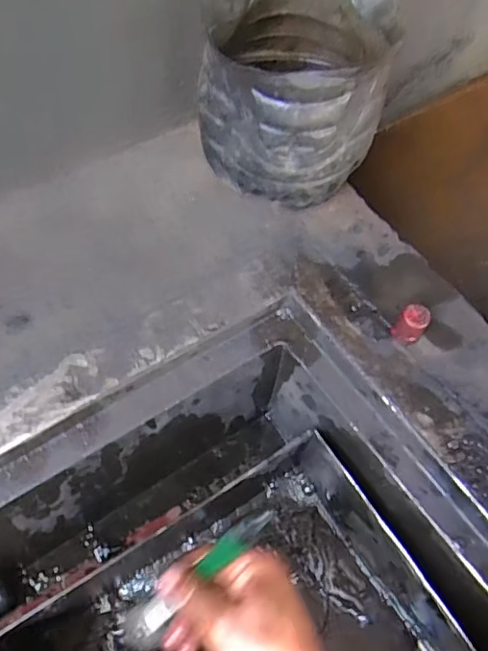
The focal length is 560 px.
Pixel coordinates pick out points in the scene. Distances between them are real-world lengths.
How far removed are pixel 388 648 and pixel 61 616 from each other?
32.2 centimetres

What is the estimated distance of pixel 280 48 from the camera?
1.913ft

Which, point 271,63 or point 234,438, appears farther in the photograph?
point 234,438

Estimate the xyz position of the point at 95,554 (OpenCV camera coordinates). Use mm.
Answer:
(-156, 241, 584)

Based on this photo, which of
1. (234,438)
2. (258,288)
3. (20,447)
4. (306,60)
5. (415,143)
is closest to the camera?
(20,447)

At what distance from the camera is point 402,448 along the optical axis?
0.481m

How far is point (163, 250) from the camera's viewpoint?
0.537 m

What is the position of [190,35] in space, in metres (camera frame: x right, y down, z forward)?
(-0.049, -0.268, 0.519)

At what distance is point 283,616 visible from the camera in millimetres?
378

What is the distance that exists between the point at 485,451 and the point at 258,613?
0.224 m

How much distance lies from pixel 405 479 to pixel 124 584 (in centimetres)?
30.4

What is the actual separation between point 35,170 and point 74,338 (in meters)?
0.187

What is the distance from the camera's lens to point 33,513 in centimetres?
48.9

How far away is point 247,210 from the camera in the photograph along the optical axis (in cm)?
56.7

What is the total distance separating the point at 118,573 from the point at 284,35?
57.4 centimetres

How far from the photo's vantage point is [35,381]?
46.1 cm

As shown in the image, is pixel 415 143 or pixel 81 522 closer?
pixel 81 522

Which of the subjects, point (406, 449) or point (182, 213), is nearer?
point (406, 449)

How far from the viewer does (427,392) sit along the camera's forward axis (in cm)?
48.3

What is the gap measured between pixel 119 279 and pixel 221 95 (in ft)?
0.612

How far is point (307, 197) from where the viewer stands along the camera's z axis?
542mm

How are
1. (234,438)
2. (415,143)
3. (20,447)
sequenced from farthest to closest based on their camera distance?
(415,143)
(234,438)
(20,447)

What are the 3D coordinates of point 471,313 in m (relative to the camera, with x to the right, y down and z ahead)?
(0.211, -0.011, 0.522)
